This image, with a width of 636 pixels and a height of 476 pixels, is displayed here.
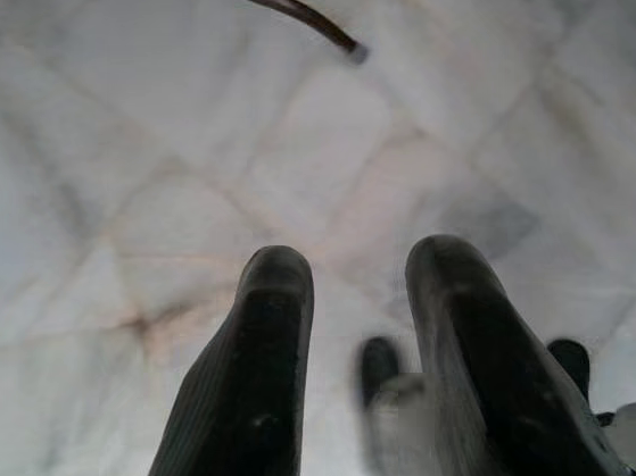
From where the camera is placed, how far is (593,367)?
2.112 ft

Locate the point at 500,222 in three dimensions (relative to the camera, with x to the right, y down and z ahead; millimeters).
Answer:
(266, -23, 666)

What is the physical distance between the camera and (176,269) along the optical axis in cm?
65.1

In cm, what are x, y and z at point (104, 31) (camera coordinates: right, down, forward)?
(-38.3, -37.1, 83.7)

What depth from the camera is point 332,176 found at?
668 mm

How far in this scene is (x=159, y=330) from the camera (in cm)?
64.3

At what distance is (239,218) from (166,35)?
0.367 m

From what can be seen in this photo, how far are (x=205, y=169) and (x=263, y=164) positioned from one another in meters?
0.084

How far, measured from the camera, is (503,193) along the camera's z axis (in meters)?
0.674

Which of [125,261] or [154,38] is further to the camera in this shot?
[154,38]

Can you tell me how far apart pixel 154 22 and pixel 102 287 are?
47.4 centimetres

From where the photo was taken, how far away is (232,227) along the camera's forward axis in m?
0.659

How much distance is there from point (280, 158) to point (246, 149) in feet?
0.169

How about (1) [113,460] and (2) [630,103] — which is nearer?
(1) [113,460]

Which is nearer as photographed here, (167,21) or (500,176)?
(500,176)

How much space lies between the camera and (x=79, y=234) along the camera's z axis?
0.659 metres

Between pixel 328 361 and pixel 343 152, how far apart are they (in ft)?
0.983

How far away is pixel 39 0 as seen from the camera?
2.852 ft

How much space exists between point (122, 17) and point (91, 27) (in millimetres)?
61

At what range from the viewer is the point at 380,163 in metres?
0.671

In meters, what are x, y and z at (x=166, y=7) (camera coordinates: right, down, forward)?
(-0.263, -0.402, 0.811)
